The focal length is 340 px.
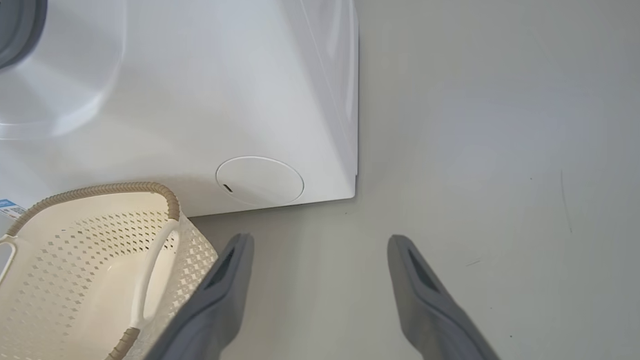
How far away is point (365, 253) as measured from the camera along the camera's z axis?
0.408 metres

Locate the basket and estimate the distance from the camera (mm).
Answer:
(186, 263), 358 mm

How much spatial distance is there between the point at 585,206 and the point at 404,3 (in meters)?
0.501

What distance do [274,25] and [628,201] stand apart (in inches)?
15.67

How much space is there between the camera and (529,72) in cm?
48.7

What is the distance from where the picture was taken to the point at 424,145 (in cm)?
47.1

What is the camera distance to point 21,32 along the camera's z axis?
27.2cm

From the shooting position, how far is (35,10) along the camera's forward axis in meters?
0.257

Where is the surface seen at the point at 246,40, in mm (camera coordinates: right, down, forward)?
(-56, -106, 254)

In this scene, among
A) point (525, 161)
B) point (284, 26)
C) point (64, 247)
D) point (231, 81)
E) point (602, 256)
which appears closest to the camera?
point (284, 26)

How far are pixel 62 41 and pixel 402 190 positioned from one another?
393mm

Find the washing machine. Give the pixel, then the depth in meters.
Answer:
(199, 79), 0.286 meters

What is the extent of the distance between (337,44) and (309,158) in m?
0.146

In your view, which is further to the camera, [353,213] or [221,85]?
[353,213]

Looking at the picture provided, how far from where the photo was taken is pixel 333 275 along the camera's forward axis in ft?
1.328

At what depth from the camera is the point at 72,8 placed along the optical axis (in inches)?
10.07

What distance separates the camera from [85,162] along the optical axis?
1.291 ft

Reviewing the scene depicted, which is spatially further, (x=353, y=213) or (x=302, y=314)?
(x=353, y=213)

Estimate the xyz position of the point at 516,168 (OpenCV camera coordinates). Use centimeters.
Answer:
(23.7, -1.4, 41.2)
